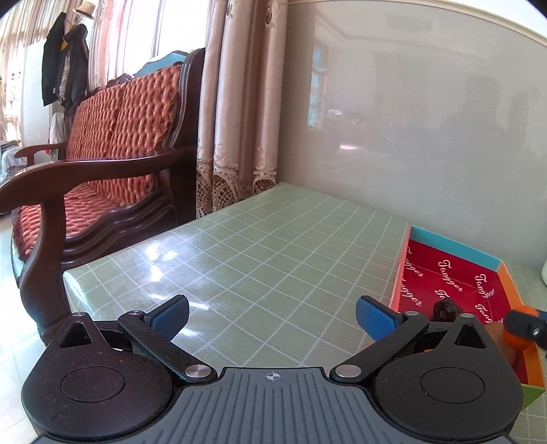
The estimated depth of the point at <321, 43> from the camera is 50 cm.
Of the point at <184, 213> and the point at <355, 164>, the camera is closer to the point at <355, 164>.
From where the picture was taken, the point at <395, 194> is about 54 cm away.
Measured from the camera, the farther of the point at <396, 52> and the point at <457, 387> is the point at <396, 52>.
